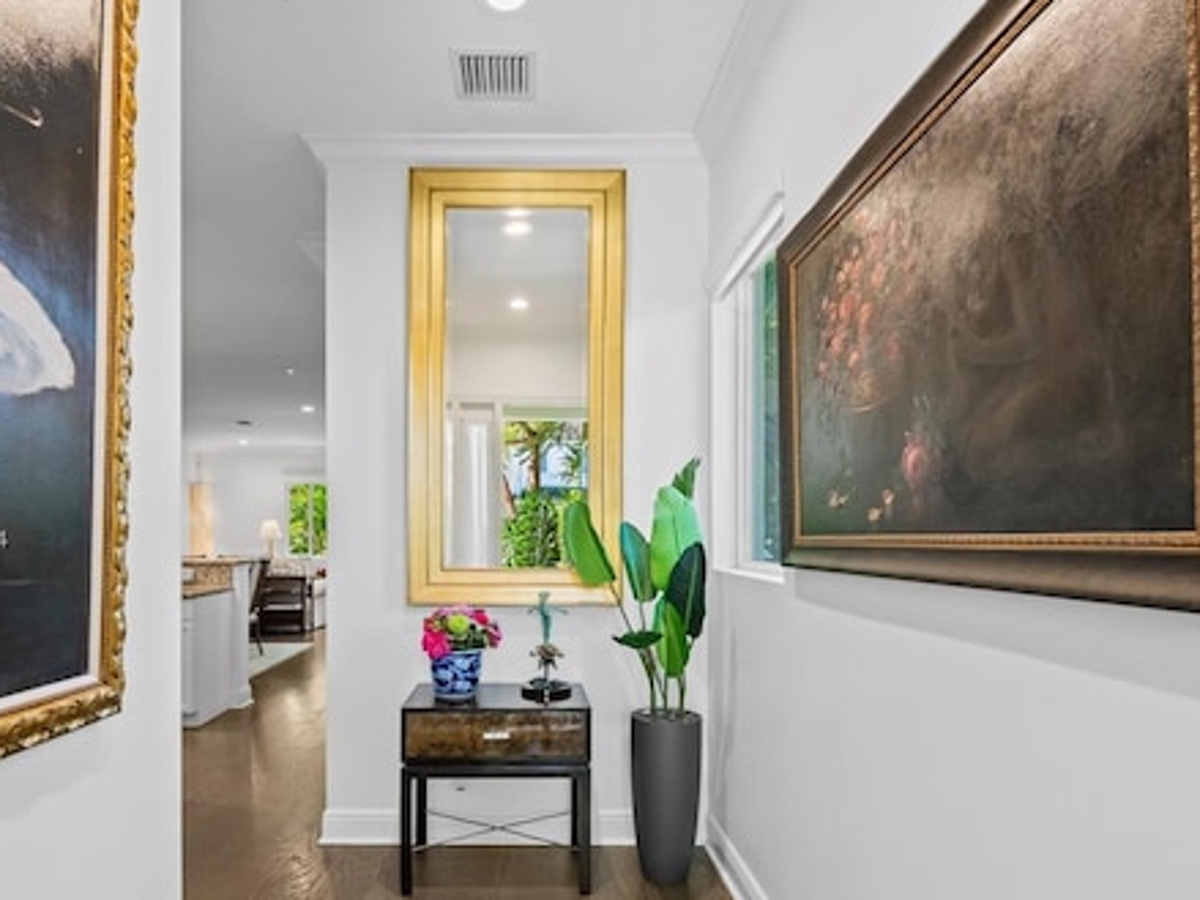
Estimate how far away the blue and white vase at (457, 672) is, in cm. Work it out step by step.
Opposite edges: (457, 649), (457, 704)
True size ≈ 19.0 cm
Size in pixels = 704 - 649 = 55 px
Focal length ≈ 820 px
Distance from the camera = focal length × true size / size in pixels = 820 × 19.0 / 55 = 283.3 cm
